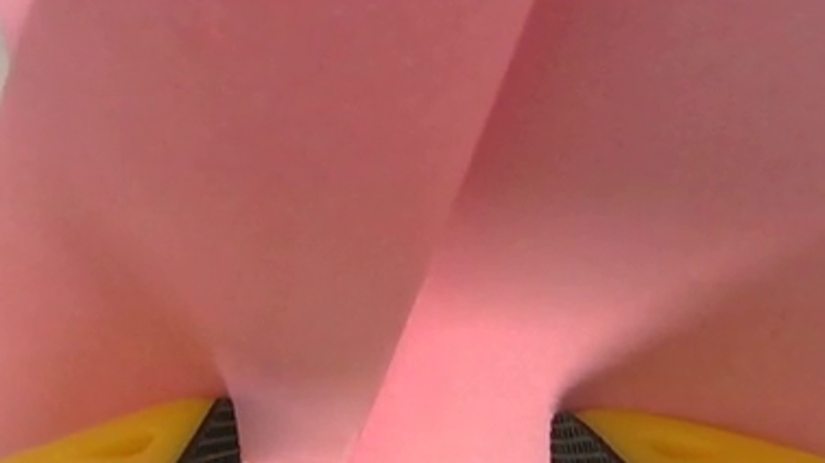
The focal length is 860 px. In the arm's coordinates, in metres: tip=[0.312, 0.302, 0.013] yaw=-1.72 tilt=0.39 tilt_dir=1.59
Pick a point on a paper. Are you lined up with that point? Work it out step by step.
Paper: pixel (791, 81)
Spot straight below the gripper: (412, 424)
Offset right in the picture: about 0.029 m
Offset up in the picture: about 0.048 m
Picture right, in the arm's axes = (cos(yaw), sin(yaw)) = (cos(-1.72), sin(-1.72)) = (-0.149, -0.989)
Picture up, in the arm's axes = (-sin(yaw), cos(yaw)) = (0.989, -0.149)
Move = offset right * picture right + offset up * picture up = 0.029 * (-0.149, -0.989) + 0.048 * (0.989, -0.149) = (0.043, -0.036) m
Goal = tip + move = (0.312, 0.302) + (0.043, -0.036) = (0.355, 0.266) m
Length of the move = sqrt(0.043^2 + (-0.036)^2) = 0.056 m
Lined up (within 0.02 m)? 0.056 >= 0.02, so no
